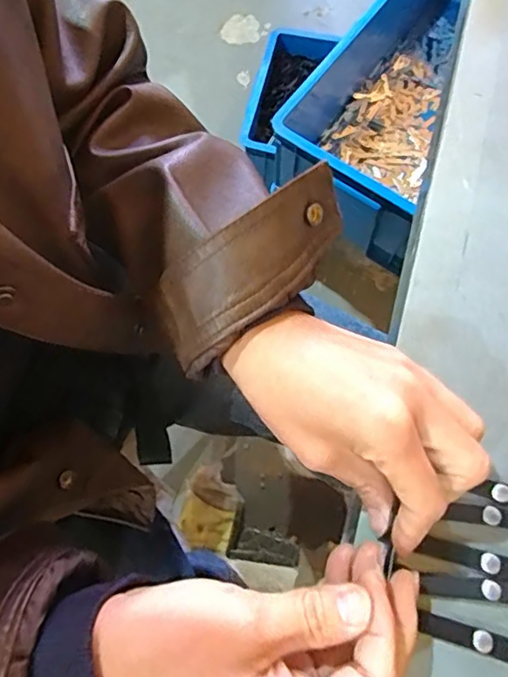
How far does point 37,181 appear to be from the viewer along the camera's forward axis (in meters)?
0.23

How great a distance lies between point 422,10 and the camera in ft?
3.53

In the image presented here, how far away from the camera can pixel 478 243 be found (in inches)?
12.65

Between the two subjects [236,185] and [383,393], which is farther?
[236,185]

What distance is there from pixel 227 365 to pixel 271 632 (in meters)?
0.11

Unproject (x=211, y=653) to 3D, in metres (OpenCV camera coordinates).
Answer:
(-0.016, 0.106, 0.218)

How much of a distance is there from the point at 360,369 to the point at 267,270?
58mm

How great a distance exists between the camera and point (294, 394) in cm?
24.7

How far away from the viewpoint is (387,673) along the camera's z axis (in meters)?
0.23

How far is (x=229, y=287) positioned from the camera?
25.1 centimetres

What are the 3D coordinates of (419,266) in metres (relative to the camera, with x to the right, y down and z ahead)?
(0.091, -0.045, 0.319)

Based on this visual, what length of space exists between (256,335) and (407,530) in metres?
0.10

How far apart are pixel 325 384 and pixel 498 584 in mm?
122

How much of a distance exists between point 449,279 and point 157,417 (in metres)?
0.29

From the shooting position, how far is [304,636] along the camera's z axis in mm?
232

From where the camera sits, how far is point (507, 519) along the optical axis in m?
0.28

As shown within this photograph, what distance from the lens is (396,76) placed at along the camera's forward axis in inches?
41.39

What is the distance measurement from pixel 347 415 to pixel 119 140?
0.19 meters

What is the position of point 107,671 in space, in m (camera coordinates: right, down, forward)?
(-0.055, 0.117, 0.224)

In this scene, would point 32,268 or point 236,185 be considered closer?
point 32,268
